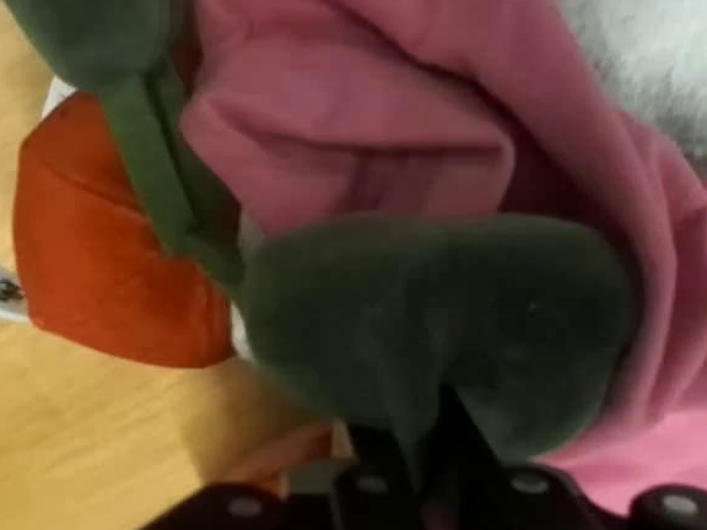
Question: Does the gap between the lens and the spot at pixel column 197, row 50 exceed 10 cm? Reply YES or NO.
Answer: YES

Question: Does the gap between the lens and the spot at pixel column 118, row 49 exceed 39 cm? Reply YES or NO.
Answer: NO

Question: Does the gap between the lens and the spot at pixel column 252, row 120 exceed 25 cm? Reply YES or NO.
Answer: NO

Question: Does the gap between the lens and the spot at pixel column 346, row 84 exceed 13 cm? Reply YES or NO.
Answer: YES

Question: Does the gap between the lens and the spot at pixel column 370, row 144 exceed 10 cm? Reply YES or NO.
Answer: YES

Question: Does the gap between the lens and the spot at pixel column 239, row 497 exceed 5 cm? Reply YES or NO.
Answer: YES

